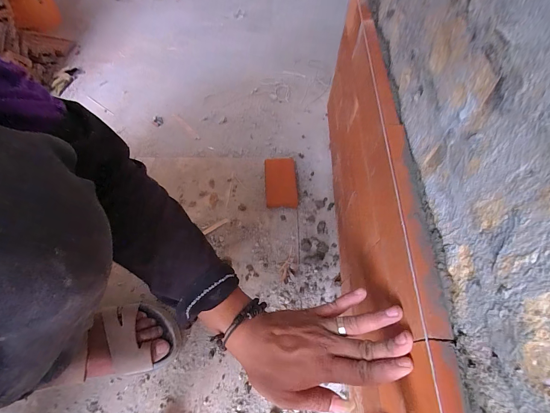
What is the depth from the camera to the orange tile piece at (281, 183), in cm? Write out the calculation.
Edges: (280, 157), (282, 208)
True size across the line of sight ≈ 10.5 cm
Size in the image = √((282 - 280)² + (208 - 157)²) = 51 px
Focal length ≈ 280 px
Depth = focal length × true size / size in the image = 280 × 10.5 / 51 = 57.6 cm
